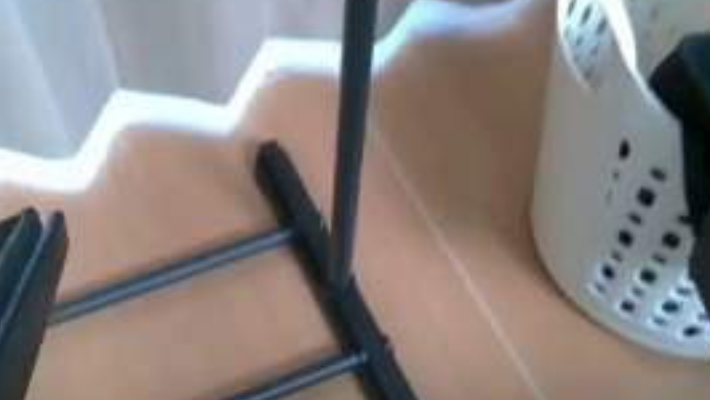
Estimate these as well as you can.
<question>What's the camera depth reading for the spot at (252, 300)? No need to be exact. Don't use digits.</question>
<answer>Ninety-one centimetres.</answer>
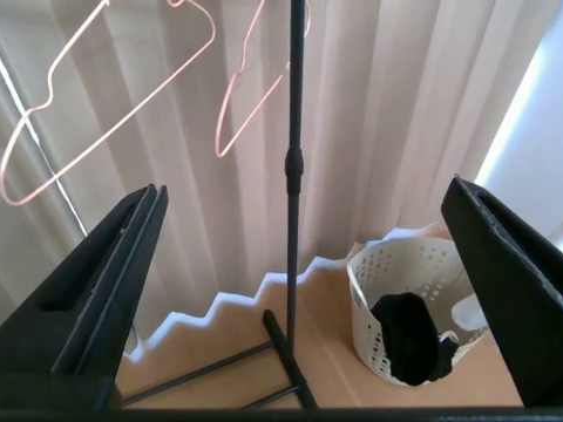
<question>What's the camera depth reading for the spot at (344, 311)? No need to be exact. Don't use digits.</question>
<answer>One hundred thirty-nine centimetres.</answer>
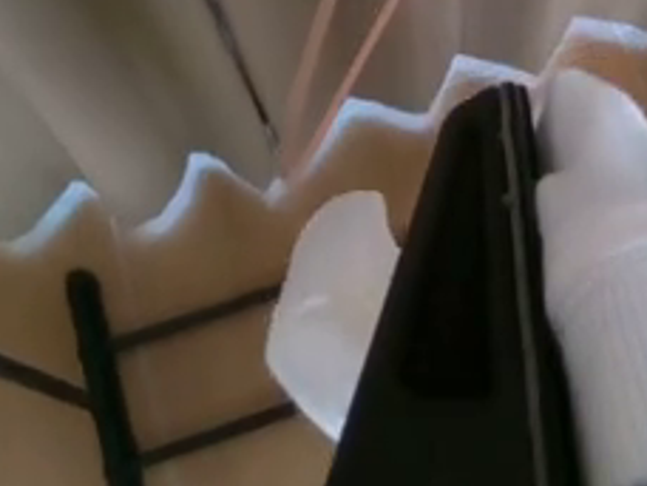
<question>What's the camera depth reading for the spot at (236, 402)? No need to be exact. Don't use digits.</question>
<answer>One hundred thirty-three centimetres.</answer>
